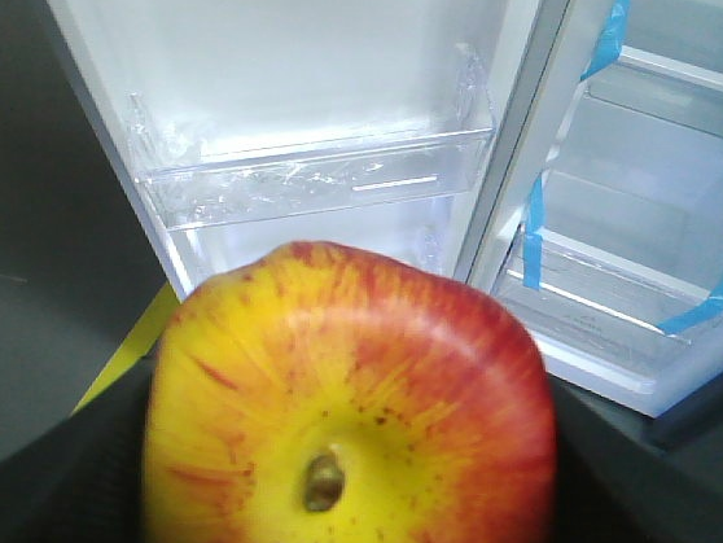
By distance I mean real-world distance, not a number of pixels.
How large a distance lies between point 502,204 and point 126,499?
0.728 m

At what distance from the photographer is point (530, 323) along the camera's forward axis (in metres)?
1.144

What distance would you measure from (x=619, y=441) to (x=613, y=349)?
108.2 cm

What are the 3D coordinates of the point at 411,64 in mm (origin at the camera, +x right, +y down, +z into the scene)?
(42, -172, 525)

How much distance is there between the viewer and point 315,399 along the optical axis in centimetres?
9.5

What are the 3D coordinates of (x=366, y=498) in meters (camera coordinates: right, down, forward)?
(0.001, 0.033, 0.094)

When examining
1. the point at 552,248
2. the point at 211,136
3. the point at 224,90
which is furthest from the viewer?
the point at 552,248

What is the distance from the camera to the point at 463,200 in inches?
26.87

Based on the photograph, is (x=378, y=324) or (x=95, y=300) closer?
(x=378, y=324)

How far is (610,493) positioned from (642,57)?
780 mm

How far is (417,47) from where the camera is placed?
51.1 centimetres

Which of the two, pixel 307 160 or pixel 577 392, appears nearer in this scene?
pixel 307 160

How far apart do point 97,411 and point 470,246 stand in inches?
28.10

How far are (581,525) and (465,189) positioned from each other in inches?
19.05

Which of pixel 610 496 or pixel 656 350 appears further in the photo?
pixel 656 350

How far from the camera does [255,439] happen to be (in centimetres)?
9.2

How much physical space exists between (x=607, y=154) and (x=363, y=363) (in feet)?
3.984

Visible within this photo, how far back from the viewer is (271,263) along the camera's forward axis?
0.362 feet

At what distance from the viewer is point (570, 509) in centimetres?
9.0

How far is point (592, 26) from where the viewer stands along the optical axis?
602mm

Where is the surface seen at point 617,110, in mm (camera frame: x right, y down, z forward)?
(444, -280, 1117)

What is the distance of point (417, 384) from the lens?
0.095 metres

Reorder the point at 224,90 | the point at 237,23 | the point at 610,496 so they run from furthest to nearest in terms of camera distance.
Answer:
1. the point at 224,90
2. the point at 237,23
3. the point at 610,496
